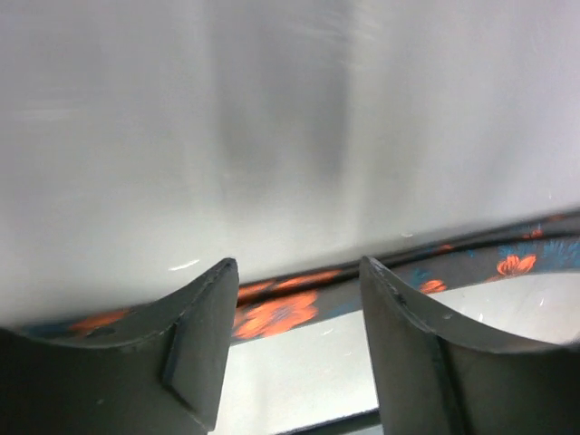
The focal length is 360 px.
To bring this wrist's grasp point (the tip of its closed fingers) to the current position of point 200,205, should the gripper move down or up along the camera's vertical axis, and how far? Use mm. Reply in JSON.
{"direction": "up", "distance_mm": 25}

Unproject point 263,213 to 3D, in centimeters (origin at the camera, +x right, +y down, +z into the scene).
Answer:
(-1.6, -0.2, 17.9)

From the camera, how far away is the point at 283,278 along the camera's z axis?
208 mm

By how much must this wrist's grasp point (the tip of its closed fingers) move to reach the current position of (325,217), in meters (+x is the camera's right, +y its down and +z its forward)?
(0.016, -0.019, 0.042)

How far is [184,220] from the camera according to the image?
0.17 m

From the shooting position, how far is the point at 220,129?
149mm

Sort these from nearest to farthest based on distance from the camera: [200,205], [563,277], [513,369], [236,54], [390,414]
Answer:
[513,369], [390,414], [236,54], [200,205], [563,277]

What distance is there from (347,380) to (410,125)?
0.23m

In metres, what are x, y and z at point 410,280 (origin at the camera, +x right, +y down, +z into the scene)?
(0.072, 0.039, 0.220)

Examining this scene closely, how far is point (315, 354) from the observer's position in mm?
268

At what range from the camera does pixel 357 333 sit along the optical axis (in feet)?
0.87

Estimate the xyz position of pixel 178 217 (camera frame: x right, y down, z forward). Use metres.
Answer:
(-0.055, 0.000, 0.169)

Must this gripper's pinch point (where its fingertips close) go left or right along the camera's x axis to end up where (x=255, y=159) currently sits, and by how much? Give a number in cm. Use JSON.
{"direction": "left", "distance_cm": 1.9}

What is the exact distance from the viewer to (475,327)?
75mm

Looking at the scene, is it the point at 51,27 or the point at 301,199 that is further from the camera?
the point at 301,199

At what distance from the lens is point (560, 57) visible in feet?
0.55

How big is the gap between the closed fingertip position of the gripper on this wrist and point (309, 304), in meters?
0.07

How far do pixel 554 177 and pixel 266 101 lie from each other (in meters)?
0.19

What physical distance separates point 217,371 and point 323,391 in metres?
0.22

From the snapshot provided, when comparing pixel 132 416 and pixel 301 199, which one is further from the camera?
pixel 301 199

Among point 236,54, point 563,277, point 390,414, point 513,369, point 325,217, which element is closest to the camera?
point 513,369

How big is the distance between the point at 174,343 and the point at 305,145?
0.362ft

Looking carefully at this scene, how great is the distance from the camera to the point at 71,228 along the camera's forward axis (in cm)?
15.8

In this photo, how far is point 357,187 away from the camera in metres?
0.18

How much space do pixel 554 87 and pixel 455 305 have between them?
0.551 feet

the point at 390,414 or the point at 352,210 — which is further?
the point at 352,210

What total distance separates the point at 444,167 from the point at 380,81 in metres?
0.07
